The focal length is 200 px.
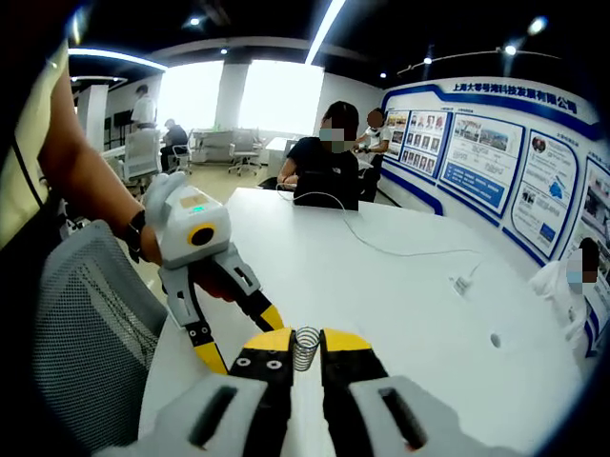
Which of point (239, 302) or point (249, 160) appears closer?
point (239, 302)

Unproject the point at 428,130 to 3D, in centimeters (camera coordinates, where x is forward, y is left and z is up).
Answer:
(247.6, -192.7, 167.6)

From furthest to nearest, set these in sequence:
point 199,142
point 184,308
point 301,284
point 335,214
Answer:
point 199,142
point 335,214
point 301,284
point 184,308

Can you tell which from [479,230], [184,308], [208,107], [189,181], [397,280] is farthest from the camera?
[208,107]

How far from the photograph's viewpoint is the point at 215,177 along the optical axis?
11.295ft

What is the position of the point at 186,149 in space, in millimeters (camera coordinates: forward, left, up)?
(3069, 2322, 1631)

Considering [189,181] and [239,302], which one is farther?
[189,181]

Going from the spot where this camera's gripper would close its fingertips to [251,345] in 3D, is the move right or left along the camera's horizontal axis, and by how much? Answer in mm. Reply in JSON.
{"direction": "left", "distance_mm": 30}

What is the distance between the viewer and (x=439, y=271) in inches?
17.25

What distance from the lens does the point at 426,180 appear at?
2.655m

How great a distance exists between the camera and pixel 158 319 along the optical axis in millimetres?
211

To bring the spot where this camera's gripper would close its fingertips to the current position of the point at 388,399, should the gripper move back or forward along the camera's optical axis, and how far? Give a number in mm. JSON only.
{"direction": "back", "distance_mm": 82}

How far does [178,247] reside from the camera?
0.149 m

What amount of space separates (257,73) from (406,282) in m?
4.779

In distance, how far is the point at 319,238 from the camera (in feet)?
1.606

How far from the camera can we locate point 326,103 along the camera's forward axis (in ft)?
12.465

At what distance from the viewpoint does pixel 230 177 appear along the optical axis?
11.546 ft

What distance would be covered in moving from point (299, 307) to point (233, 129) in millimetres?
4621

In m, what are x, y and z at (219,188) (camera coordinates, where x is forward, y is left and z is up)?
(2.940, 1.416, 0.743)

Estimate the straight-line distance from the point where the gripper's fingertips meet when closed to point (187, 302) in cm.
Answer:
12.2

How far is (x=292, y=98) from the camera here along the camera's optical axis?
365.3 centimetres

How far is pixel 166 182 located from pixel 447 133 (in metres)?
3.174

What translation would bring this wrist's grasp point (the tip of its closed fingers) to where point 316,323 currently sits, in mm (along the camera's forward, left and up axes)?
(147, -9, -66)

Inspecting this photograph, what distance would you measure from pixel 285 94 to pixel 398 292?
4.583m

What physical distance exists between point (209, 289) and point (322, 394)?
0.601ft

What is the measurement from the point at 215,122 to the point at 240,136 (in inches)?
28.99

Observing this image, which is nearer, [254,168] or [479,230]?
[479,230]
